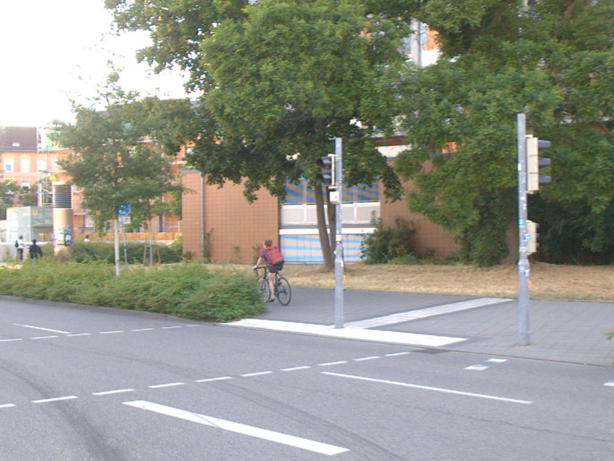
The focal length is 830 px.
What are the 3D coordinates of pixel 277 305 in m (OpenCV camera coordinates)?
(-0.73, 1.75, 20.37)

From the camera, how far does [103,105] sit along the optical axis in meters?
22.1

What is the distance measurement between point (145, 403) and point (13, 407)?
4.22 ft

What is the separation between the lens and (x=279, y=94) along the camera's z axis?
21.2 metres

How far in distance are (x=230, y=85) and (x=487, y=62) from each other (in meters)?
6.77

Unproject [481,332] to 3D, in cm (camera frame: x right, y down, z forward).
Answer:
(304, 169, 1445)

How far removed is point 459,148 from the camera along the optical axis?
21663 mm

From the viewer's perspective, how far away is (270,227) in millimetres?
42928

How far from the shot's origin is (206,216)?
45089 mm

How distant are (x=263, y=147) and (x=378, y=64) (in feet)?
17.9

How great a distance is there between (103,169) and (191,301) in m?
5.27

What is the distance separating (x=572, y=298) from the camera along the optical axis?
1846 centimetres

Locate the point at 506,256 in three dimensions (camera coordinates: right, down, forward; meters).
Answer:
(6.49, 0.80, 26.93)

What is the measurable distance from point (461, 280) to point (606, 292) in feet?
17.2

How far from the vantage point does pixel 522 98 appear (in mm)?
20993

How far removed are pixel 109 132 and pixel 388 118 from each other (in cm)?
732

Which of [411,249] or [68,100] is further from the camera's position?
[411,249]

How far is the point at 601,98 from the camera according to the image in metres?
21.2

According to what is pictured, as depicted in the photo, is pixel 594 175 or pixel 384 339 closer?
pixel 384 339

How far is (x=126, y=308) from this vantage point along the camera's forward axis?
20.4 m

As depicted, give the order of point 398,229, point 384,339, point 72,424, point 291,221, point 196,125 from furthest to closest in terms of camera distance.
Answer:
point 291,221 > point 398,229 > point 196,125 > point 384,339 > point 72,424

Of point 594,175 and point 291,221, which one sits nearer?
point 594,175

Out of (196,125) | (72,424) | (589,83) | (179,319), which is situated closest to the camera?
(72,424)
